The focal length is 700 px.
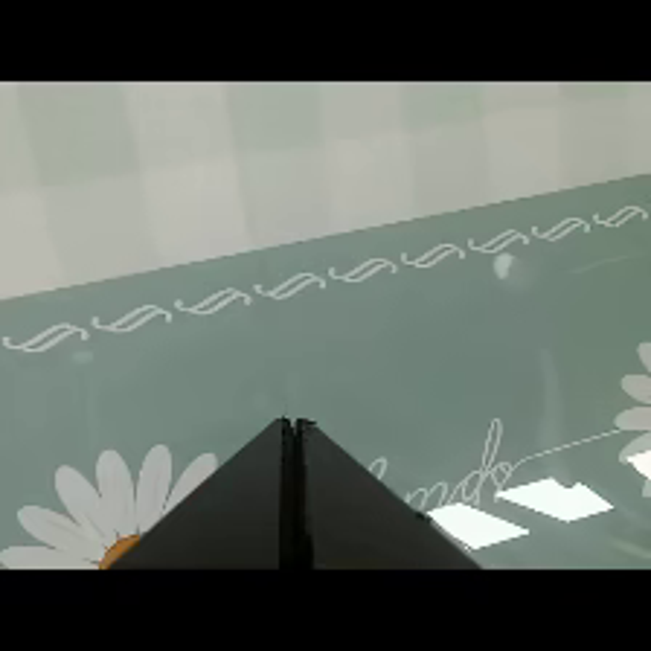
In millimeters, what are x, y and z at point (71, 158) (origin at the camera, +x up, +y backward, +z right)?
(70, -273, -91)

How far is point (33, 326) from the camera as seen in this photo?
28.0 centimetres

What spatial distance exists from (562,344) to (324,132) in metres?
0.16

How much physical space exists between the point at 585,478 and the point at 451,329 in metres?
0.12

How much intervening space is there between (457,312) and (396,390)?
48 mm

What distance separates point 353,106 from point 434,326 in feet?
0.35

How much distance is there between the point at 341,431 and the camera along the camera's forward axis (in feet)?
1.07

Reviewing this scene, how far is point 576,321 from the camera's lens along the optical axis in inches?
13.97

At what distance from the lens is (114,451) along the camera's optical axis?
0.30m

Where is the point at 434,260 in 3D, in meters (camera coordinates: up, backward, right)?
(0.036, -0.326, 0.061)

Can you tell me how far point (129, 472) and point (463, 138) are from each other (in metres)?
0.21

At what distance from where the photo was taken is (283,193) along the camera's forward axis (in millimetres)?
300

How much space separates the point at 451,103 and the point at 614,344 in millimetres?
154

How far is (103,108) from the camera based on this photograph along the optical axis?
10.75 inches

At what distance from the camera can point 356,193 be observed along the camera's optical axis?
309 mm

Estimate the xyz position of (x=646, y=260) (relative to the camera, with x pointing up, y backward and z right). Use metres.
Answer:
(0.040, -0.360, 0.177)

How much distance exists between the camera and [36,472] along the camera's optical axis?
0.29 metres

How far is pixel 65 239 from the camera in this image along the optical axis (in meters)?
0.28
